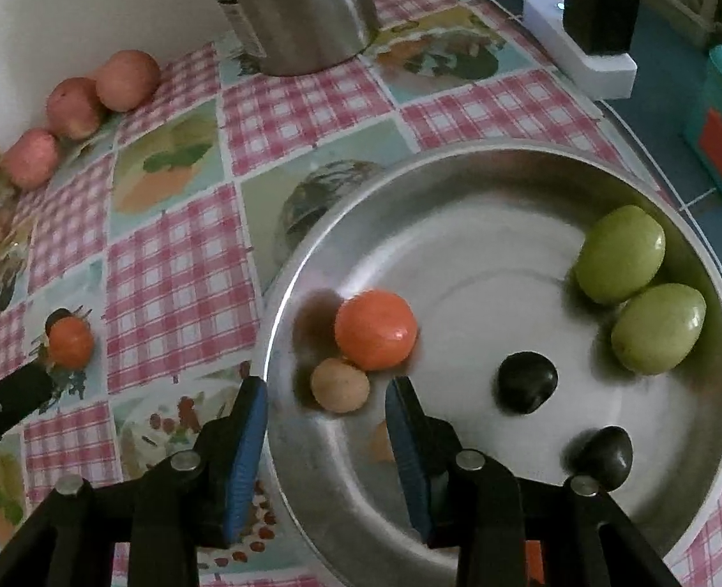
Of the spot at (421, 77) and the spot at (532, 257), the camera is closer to the spot at (532, 257).
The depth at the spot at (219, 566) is 6.4 inches.
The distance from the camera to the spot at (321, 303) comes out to 7.4 inches.
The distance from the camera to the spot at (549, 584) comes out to 2.2 inches.
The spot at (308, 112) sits 10.4 inches from the camera.
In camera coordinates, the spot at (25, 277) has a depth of 11.3 inches.
